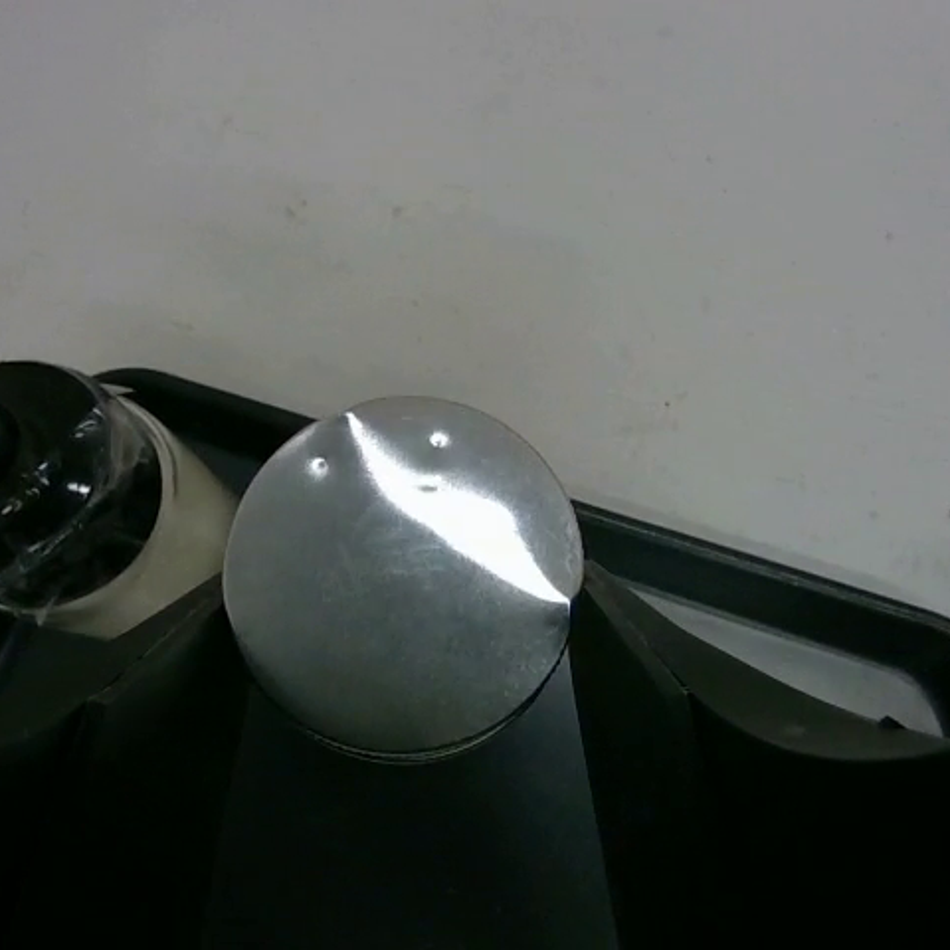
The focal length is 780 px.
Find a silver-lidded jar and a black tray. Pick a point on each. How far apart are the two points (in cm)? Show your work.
Silver-lidded jar: pixel (404, 565), depth ≈ 12.0 cm
Black tray: pixel (470, 850), depth ≈ 24.5 cm
Difference across the image ≈ 10.5 cm
Depth difference = 24.5 − 12.0 = 12.5 cm
Total distance = √(difference across the image² + depth difference²) = √(10.5² + 12.5²) = 16.3 cm
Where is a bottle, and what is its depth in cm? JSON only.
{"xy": [44, 499], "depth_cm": 16.9}
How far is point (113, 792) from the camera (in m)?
0.084
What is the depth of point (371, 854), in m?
0.247
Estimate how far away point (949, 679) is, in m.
0.240
